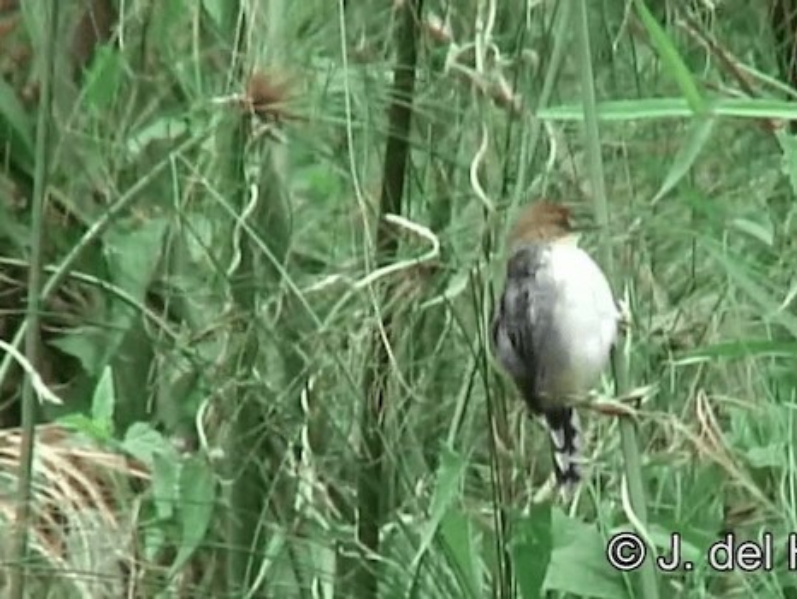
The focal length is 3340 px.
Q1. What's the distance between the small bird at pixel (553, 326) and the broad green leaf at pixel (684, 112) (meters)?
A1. 0.10m

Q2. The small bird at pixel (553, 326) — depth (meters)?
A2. 1.21m

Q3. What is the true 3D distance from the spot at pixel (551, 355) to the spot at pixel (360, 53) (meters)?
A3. 0.22m

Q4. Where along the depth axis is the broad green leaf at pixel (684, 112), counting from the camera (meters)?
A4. 1.15m

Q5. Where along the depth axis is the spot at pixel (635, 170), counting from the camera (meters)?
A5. 1.46m

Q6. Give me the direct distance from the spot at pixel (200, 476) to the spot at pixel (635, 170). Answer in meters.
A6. 0.27m

